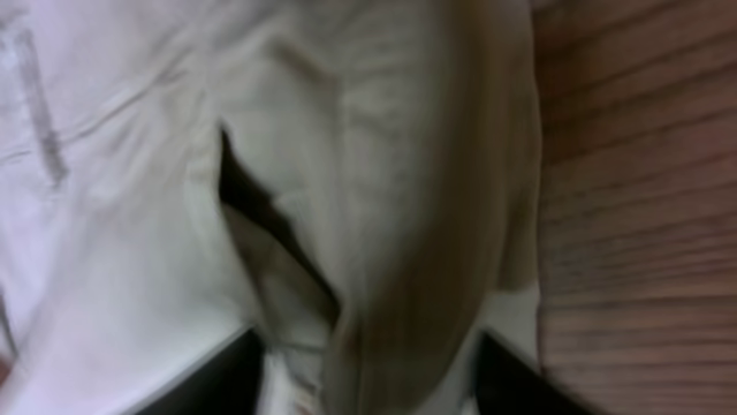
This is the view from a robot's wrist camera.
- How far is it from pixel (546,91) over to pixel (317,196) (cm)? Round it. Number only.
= 8
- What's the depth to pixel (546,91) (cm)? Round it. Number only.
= 11
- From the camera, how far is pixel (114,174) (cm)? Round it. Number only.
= 16
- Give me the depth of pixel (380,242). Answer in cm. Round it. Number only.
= 14
